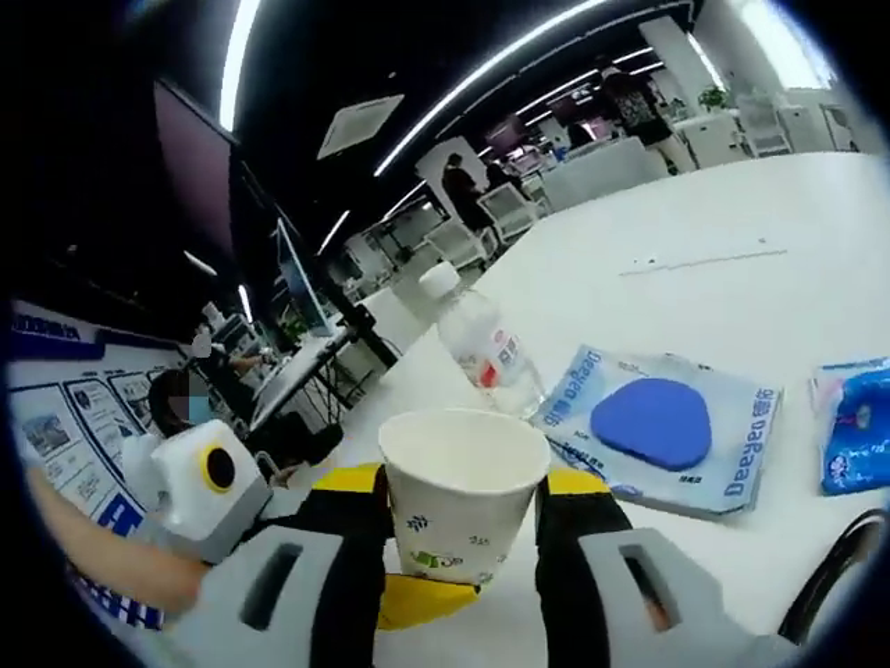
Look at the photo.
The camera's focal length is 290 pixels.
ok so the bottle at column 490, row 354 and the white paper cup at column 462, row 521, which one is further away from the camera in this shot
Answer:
bottle
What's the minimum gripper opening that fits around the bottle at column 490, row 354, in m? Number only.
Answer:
0.051
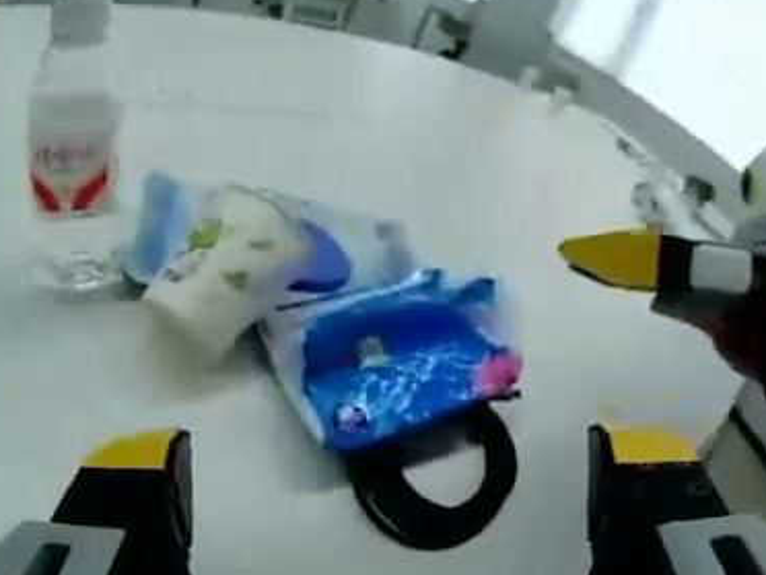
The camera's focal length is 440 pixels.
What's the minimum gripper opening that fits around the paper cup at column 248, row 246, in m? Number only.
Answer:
0.055
